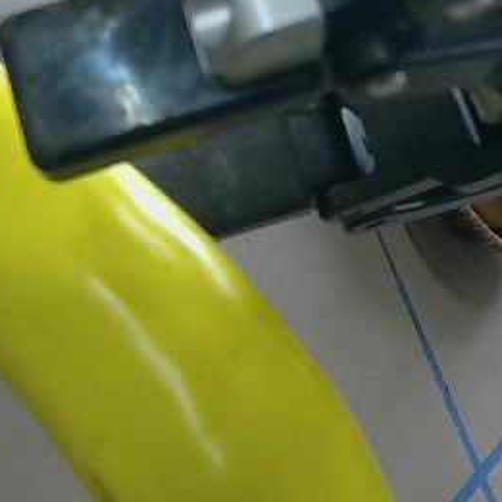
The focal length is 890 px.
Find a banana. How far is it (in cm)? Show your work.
Position in the image: (224, 464)
Endpoints: (12, 386), (209, 238)
Size in the image = √((209 − 12)² + (386 − 238)²) = 246 px
Real size ≈ 3.9 cm
Distance = focal length × real size / size in the image = 890 × 3.9 / 246 = 14.1 cm
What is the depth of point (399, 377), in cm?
59.3
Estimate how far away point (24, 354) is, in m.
0.141
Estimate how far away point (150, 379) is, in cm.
13.3
